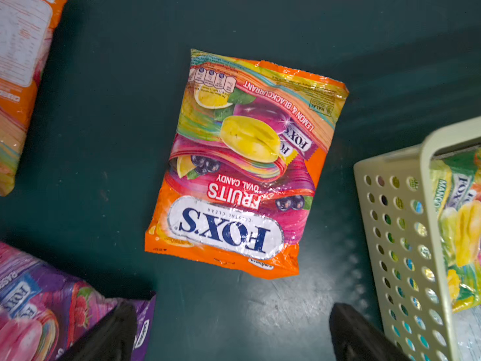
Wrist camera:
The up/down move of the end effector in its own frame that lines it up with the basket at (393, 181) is two centimetres up.
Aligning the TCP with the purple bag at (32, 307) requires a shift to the left.
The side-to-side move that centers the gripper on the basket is twelve centimetres to the right.
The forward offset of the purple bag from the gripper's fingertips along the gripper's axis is five centimetres.
